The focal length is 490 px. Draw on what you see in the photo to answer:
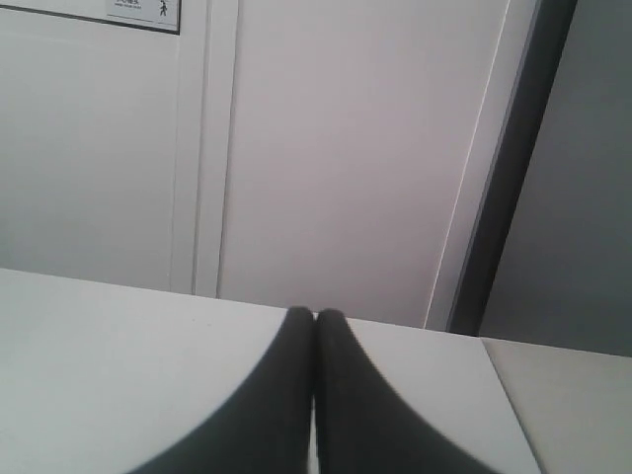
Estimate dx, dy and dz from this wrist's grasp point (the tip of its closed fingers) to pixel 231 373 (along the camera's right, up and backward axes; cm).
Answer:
(-10.5, -16.8, -50.0)

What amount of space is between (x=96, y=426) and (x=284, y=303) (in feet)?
2.449

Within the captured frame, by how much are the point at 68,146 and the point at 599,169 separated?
114.9cm

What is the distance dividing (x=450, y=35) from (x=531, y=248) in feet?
1.591

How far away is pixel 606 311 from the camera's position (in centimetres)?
106.3

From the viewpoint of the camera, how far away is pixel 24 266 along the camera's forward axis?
1.240 m

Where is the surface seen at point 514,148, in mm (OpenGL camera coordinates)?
(421, 142, -1029)

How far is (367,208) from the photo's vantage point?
1.155m

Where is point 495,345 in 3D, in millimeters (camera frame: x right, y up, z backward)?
(280, -200, -760)

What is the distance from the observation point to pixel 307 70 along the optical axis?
41.78 inches

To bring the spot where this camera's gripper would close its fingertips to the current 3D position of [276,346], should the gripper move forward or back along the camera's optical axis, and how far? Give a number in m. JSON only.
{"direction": "back", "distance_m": 0.024}

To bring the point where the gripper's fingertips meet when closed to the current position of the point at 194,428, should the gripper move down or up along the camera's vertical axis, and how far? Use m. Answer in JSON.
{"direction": "down", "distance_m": 0.199}

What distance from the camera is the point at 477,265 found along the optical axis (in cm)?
112.1

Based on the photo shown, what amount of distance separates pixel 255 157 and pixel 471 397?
70.5cm

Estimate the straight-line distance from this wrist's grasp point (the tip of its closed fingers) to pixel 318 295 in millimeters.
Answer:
1131

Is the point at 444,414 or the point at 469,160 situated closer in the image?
the point at 444,414

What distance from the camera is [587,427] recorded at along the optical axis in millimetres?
618

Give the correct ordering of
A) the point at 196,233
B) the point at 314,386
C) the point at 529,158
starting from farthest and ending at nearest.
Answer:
the point at 196,233, the point at 529,158, the point at 314,386

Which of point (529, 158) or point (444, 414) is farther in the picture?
point (529, 158)

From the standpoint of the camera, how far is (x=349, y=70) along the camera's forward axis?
1.056 meters

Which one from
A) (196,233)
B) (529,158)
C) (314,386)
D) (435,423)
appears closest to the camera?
(314,386)

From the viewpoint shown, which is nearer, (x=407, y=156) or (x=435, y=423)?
(x=435, y=423)

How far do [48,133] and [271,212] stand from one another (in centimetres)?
53.8

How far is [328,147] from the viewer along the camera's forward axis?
1113 mm

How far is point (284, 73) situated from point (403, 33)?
26.4cm

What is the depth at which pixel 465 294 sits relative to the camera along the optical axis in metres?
1.150

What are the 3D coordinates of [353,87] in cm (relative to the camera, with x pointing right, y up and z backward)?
(8.4, 28.2, -106.7)
